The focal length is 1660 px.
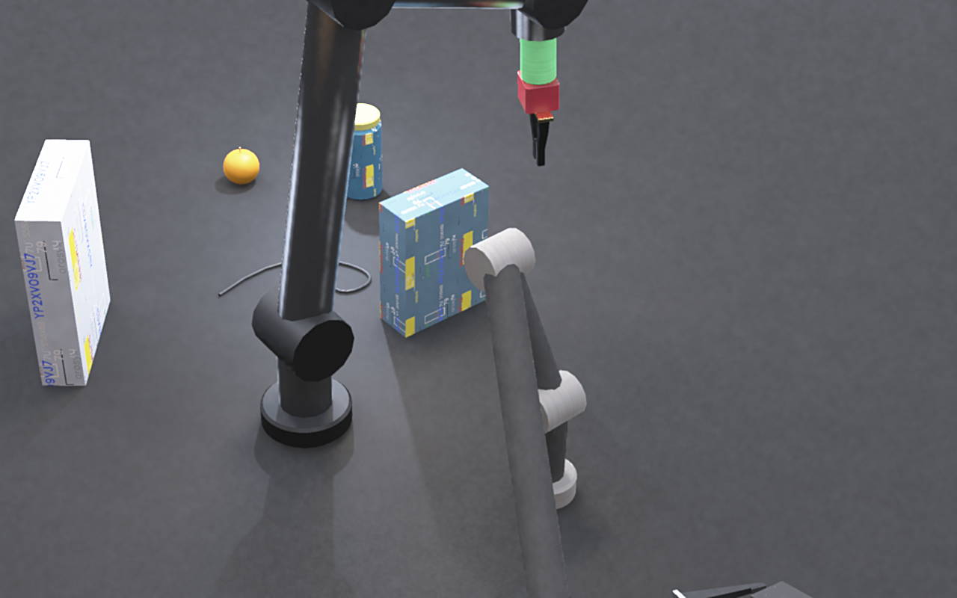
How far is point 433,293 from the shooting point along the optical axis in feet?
8.059

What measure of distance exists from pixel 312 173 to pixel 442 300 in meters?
0.476

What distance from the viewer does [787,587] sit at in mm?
1929

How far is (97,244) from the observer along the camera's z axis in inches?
95.40

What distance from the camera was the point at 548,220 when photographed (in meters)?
2.727

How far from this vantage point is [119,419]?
2.300 m

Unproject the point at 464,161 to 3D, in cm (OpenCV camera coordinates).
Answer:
(-2.4, -23.7, 286.9)

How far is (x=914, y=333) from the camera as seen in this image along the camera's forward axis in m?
2.504

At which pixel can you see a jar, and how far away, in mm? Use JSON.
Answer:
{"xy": [365, 155], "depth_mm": 2706}

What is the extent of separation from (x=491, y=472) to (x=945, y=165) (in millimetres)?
1139

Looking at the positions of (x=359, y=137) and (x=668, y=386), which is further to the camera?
(x=359, y=137)

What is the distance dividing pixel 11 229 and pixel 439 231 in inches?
29.30

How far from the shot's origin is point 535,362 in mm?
2080

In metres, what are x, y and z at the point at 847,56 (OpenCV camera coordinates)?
(0.715, -0.470, 3.216)

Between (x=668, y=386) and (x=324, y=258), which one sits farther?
(x=668, y=386)

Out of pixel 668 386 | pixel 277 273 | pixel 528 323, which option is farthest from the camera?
pixel 277 273

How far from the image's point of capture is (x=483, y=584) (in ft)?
6.779

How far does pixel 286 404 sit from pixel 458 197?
0.396 m
